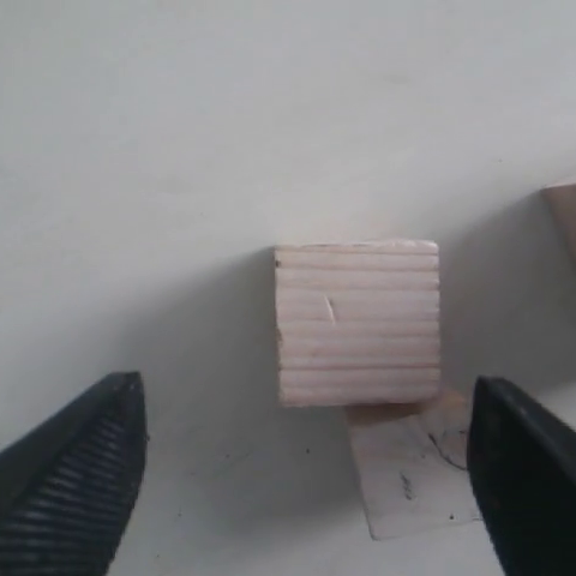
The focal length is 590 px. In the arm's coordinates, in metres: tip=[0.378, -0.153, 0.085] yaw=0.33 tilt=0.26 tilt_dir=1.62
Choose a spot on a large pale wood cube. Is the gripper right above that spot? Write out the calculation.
Large pale wood cube: at (357, 305)
Where the gripper would land: (299, 346)
Gap right in the picture ≈ 0.017 m
Gap up in the picture ≈ 0.012 m
Picture right, in the arm's axes = (cos(yaw), sin(yaw)) = (cos(0.33), sin(0.33)) = (0.946, 0.324)
Picture up, in the arm's axes = (-sin(yaw), cos(yaw)) = (-0.324, 0.946)
Move = gap right · picture right + gap up · picture up = 0.017 · (0.946, 0.324) + 0.012 · (-0.324, 0.946) = (0.012, 0.017) m
Target = tip + move = (0.378, -0.153) + (0.012, 0.017) = (0.390, -0.136) m
Distance to move = √(0.012² + 0.017²) = 0.021 m
Lined up (within 0.02 m)? 0.021 ≥ 0.02, so no
